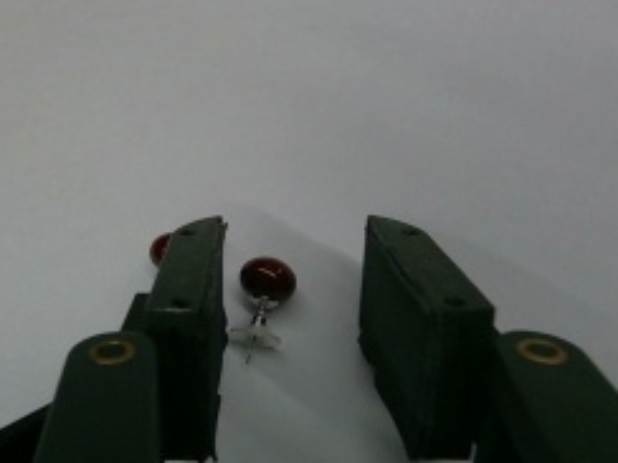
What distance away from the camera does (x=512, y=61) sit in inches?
5.62

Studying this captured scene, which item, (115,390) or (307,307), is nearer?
(115,390)

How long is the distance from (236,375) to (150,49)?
3.58 inches

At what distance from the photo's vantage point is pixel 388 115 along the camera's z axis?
136mm

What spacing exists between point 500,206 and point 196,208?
6.8 centimetres

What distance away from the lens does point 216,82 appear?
0.462 ft

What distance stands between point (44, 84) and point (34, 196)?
34 mm

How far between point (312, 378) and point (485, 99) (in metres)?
0.079

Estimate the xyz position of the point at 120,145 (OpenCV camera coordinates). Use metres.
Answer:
(-0.047, -0.022, 0.133)

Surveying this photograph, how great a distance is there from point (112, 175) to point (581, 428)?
10.9 centimetres

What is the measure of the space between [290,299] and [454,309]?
0.052 m

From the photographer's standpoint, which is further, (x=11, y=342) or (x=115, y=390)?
(x=11, y=342)

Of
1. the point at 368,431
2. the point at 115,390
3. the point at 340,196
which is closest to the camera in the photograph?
the point at 115,390

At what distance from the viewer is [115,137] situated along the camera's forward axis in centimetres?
13.4

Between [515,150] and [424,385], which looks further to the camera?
[515,150]

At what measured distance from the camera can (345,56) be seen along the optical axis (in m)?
0.144

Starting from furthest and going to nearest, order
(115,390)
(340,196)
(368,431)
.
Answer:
(340,196) → (368,431) → (115,390)

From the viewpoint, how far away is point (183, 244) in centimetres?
8.5

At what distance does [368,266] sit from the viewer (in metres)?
0.093

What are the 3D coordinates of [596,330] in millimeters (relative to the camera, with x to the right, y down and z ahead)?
(56, 19, 116)

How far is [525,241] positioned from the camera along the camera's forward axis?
0.405 feet

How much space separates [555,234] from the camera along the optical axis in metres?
0.124

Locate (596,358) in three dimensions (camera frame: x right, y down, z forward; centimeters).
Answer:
(5.5, 2.5, 11.4)
